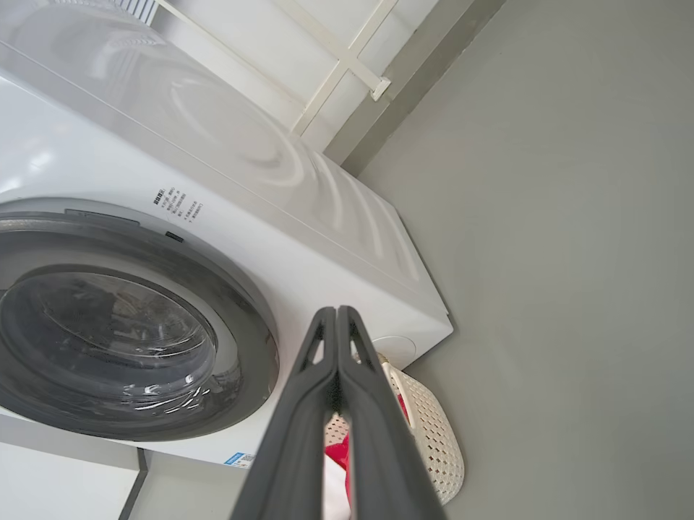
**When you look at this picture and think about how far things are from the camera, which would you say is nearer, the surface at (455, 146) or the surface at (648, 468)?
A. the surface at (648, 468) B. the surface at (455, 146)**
A.

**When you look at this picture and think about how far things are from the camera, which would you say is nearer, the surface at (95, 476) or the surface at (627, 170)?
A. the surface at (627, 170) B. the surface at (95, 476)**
A.

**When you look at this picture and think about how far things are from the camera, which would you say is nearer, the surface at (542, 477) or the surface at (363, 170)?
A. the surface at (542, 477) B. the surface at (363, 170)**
A.

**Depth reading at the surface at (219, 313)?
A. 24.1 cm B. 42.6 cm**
B.

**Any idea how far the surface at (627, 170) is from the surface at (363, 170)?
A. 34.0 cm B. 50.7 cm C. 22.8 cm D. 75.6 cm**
D.

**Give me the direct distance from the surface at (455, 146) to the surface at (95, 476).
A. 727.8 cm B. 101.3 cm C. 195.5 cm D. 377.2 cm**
C.

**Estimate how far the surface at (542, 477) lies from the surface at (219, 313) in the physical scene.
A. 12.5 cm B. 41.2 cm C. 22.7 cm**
B.

